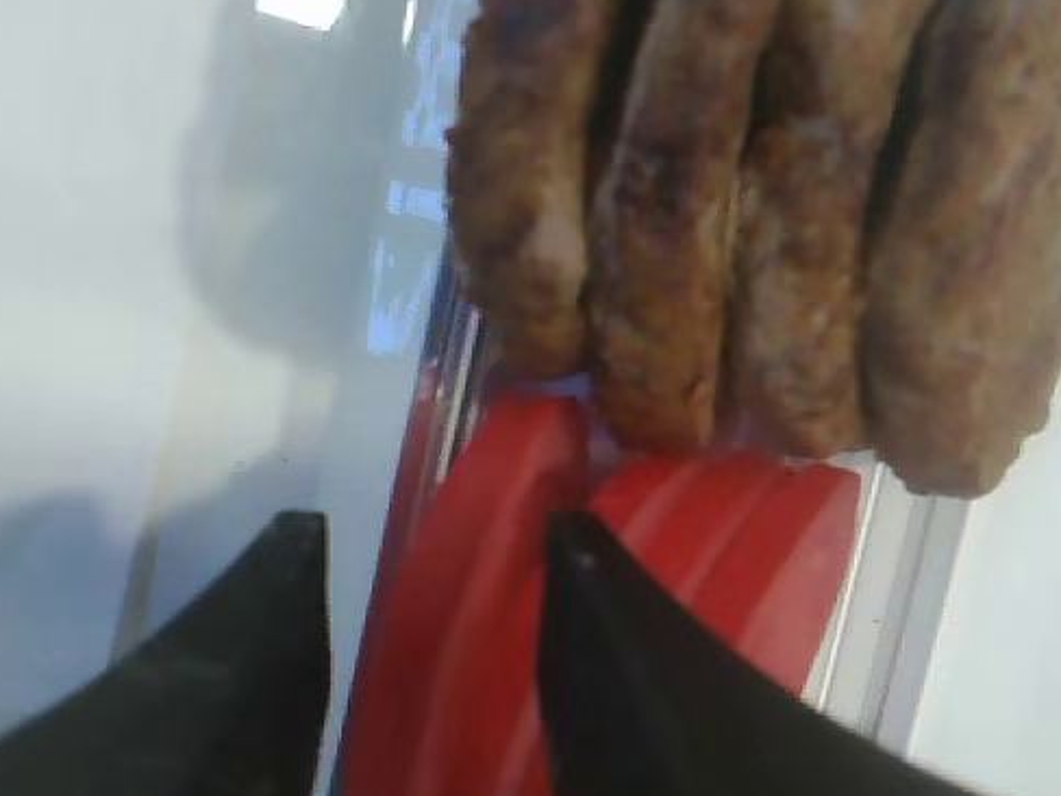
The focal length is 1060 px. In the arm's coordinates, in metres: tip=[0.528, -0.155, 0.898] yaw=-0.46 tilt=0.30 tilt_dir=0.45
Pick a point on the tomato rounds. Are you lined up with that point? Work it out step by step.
Tomato rounds: pixel (470, 712)
Where the gripper would land: (435, 584)
Offset right in the image: about 0.004 m
Offset up in the image: about -0.015 m
Image right, in the arm's axes = (cos(yaw), sin(yaw)) = (cos(-0.46), sin(-0.46)) = (0.896, -0.444)
Image up, in the arm's axes = (-sin(yaw), cos(yaw)) = (0.444, 0.896)
Move = offset right * image right + offset up * image up = 0.004 * (0.896, -0.444) + (-0.015) * (0.444, 0.896) = (-0.003, -0.015) m
Target = tip + move = (0.528, -0.155) + (-0.003, -0.015) = (0.525, -0.170) m
Distance to move = sqrt((-0.003)^2 + (-0.015)^2) = 0.015 m
Lined up (within 0.02 m)? 0.015 < 0.02, so yes
